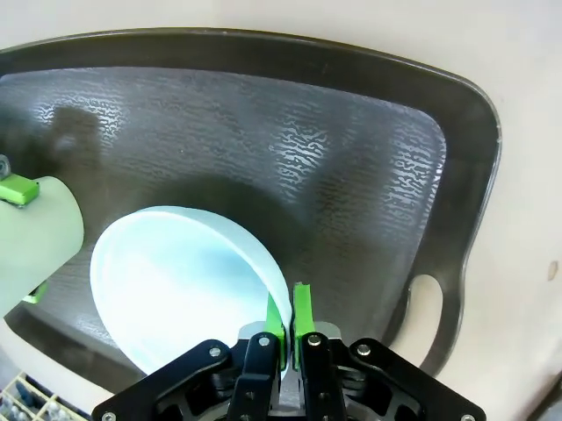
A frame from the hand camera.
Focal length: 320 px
[request] Give me the range from the camera to the spot at 95,189.
[reply] 190 mm.
[request] Estimate how far from the lens the spot at 317,291 is.
[reply] 188 mm.
[request] From this vantage point, how far off is the spot at 444,196?
[reply] 152 mm.
[request] Camera distance of the spot at 117,81?
[reply] 163 mm.
[request] For the log: distance between the spot at 444,196 and the spot at 226,310?
[reply] 134 mm.
[request] Give me the depth of the spot at 518,346.
[reply] 182 mm.
[request] I'd like the distance from the camera to the spot at 514,311.
[reply] 174 mm.
